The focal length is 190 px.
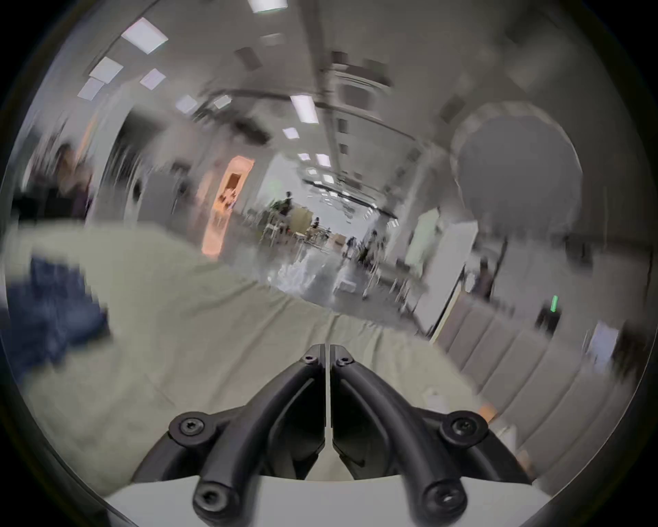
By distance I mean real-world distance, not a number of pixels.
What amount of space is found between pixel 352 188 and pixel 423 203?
238.4 centimetres

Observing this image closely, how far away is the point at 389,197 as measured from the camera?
6076 mm

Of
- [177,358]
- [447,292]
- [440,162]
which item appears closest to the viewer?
[177,358]

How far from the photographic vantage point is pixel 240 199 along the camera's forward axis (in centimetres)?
666.5

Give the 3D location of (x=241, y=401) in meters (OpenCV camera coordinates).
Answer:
(-0.187, 0.293, 0.319)

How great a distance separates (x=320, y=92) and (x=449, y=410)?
16.563 ft

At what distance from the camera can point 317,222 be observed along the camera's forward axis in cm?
641.1

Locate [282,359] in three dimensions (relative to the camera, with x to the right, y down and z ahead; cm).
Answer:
(-13.9, 28.4, 52.4)

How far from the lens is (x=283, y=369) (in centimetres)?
48.4

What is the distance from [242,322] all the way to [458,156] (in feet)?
4.556

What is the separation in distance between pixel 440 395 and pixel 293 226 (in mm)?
6403

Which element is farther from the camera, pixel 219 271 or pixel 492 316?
pixel 219 271

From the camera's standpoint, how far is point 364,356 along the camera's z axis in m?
0.700

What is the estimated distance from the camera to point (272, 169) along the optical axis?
21.157ft

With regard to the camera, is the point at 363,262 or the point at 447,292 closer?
the point at 447,292

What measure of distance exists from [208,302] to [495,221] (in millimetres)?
1525

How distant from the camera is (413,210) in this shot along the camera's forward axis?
18.473ft

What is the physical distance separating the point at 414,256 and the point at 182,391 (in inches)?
173.10

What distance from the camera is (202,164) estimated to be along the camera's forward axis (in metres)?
5.630

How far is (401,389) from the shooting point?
1.759ft

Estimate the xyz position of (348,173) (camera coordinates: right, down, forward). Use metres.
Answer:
(0.661, -3.073, 6.172)

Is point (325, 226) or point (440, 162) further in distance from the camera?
point (325, 226)

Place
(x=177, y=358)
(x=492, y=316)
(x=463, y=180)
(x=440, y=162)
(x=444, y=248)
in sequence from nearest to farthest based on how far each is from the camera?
(x=177, y=358) < (x=492, y=316) < (x=463, y=180) < (x=444, y=248) < (x=440, y=162)
